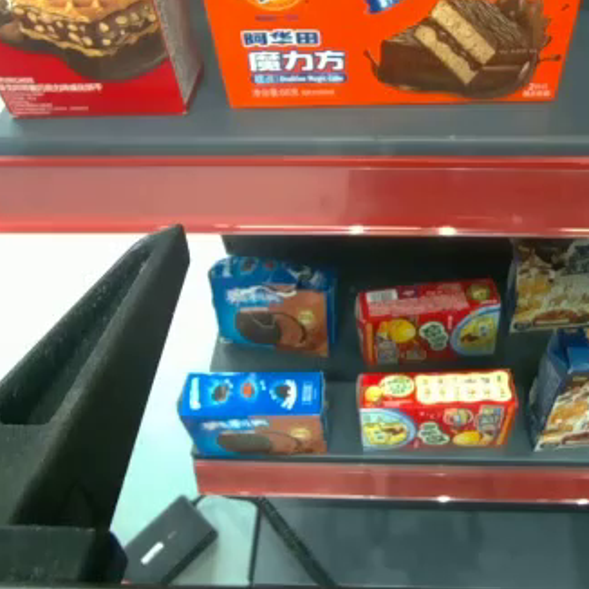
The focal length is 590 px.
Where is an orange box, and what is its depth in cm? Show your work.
Location: (389, 28)
Edge pixels: (214, 29), (571, 29)
Apparent size = 571 - 214 = 357 px
Real size ≈ 15.5 cm
Depth = focal length · real size / apparent size = 590 · 15.5 / 357 = 25.6 cm
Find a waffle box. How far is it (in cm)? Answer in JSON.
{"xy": [74, 33], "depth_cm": 24.9}
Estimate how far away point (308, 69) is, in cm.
26.6
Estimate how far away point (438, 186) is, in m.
0.271
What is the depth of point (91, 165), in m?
0.266
